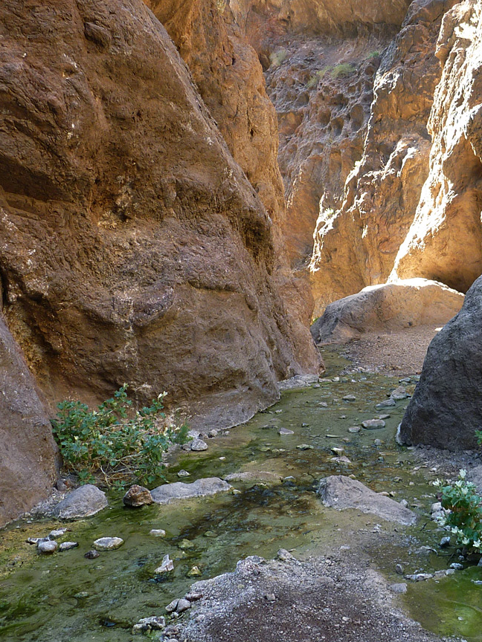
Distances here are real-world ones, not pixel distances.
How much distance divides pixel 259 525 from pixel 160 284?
8.98ft

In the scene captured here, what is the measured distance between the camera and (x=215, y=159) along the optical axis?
237 inches

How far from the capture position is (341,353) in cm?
1047

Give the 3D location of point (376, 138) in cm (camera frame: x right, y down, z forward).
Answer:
(433, -581, 1899)

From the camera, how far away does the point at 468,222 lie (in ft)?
42.1

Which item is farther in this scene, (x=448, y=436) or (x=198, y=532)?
(x=448, y=436)

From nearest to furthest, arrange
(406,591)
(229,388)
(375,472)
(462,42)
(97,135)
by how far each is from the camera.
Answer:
(406,591), (375,472), (97,135), (229,388), (462,42)

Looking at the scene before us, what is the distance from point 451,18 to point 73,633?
15609 millimetres

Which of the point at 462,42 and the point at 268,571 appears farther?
the point at 462,42

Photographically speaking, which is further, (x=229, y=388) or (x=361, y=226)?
(x=361, y=226)

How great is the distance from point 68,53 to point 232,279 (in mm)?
2458

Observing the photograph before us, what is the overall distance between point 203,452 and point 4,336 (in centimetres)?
180

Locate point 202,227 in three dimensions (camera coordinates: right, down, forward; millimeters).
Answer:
(-386, -938, 5979)

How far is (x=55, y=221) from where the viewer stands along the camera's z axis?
15.3 feet

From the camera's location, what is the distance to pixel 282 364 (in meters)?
7.53

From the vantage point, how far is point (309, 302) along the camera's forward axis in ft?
31.0

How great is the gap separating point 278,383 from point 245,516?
4119mm

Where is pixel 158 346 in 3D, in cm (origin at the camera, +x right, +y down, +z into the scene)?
(-74, 23, 521)

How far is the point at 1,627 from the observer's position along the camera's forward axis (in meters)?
2.15

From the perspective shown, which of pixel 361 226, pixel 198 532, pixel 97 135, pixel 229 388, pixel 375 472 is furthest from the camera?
pixel 361 226

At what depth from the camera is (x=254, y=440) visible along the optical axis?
4966 mm

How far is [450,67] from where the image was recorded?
1382 centimetres

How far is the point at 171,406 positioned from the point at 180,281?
1.14 metres
